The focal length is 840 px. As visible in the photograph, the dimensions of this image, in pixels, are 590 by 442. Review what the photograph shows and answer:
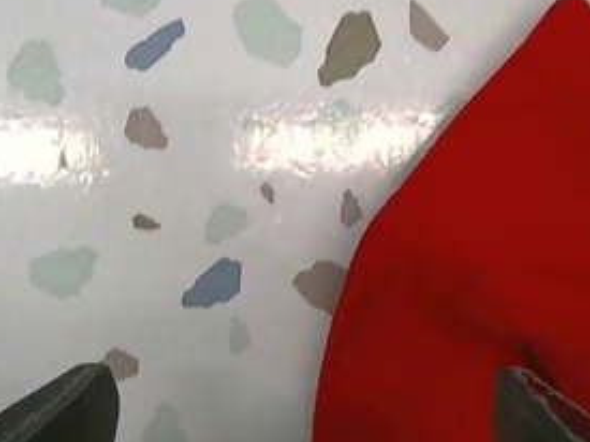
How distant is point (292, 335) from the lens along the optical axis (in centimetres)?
19.8

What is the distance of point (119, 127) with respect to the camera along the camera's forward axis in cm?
19.8

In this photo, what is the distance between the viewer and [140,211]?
0.646ft

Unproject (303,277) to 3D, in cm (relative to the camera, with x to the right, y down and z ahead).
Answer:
(0.2, 1.4, 19.9)

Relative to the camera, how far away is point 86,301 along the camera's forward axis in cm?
19.5

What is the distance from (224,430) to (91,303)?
43 millimetres

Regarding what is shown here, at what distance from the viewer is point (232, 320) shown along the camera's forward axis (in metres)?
0.197

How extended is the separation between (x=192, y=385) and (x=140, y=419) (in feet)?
0.046

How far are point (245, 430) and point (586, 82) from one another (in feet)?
0.380

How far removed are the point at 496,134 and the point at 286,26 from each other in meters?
0.056

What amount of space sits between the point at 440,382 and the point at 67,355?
87 mm

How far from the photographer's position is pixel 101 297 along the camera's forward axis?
195 millimetres

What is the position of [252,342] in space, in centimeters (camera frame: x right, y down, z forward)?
(-1.0, 2.9, 19.8)

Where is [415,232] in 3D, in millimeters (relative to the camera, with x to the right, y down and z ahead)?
(28, 3, 192)

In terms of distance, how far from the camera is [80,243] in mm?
196

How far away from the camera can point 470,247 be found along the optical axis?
194 millimetres

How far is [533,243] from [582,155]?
2.4 cm

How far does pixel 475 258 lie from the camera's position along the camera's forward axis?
0.194m
